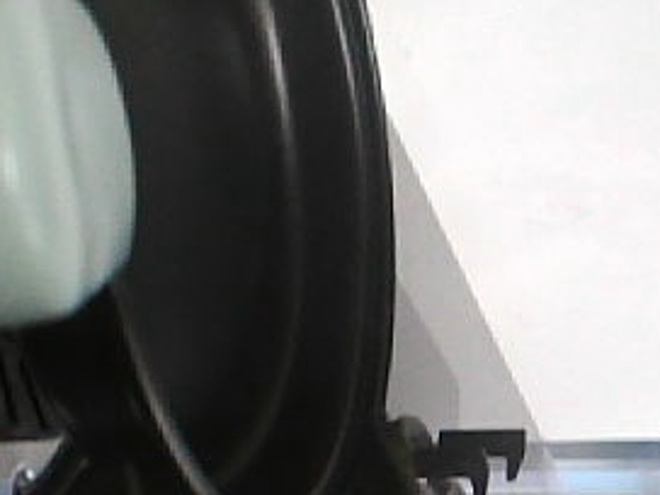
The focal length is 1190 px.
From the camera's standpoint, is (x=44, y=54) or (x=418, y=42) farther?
(x=418, y=42)

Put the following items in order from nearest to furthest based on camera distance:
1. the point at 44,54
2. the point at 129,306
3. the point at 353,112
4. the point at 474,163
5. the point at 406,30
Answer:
1. the point at 44,54
2. the point at 129,306
3. the point at 353,112
4. the point at 406,30
5. the point at 474,163

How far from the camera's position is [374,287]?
0.301m

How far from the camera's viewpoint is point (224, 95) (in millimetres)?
289

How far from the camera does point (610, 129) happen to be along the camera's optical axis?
70.3 cm

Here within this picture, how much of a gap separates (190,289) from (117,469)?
0.489 ft

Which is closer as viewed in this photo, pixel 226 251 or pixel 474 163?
pixel 226 251

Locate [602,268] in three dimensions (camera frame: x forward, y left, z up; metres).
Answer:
(0.856, -0.193, -0.015)

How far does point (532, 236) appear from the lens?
2.690 ft

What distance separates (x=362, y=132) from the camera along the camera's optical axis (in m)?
0.308

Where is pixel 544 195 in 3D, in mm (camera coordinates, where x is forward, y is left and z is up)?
(771, -137, 33)

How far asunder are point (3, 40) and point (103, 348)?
9.3 cm

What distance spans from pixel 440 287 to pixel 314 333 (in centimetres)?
50.5

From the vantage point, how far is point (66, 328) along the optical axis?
167 millimetres

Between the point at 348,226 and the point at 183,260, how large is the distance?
54 millimetres

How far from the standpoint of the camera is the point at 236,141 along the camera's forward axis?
292 mm

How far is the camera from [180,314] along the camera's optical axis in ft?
0.859

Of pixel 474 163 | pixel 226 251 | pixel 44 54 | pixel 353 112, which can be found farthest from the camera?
pixel 474 163

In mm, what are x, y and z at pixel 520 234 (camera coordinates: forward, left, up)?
(817, -129, 9)

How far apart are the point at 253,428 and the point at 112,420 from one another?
9.7 centimetres

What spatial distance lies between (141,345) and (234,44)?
0.139m

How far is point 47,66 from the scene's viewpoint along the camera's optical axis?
0.273 feet

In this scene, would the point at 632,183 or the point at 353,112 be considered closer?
the point at 353,112
